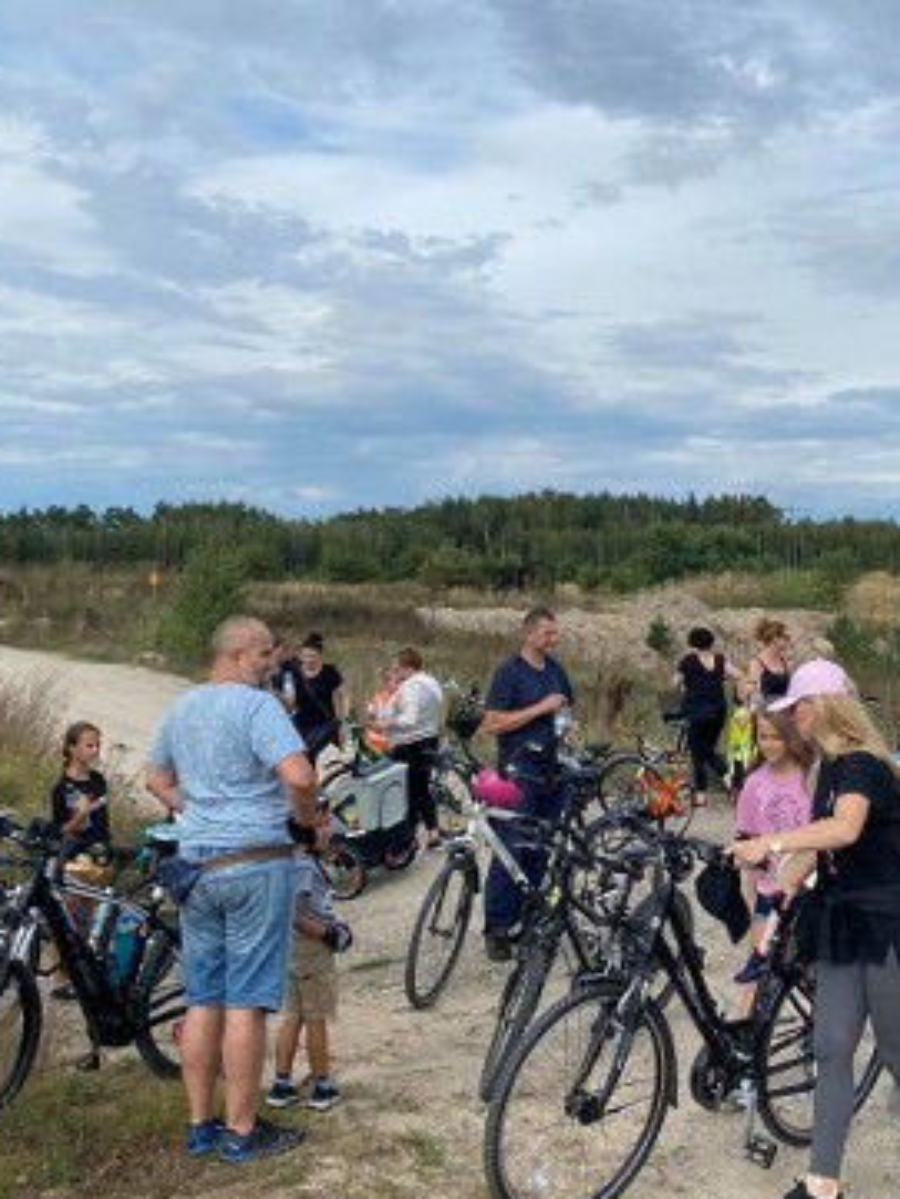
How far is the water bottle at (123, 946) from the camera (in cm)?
625.0
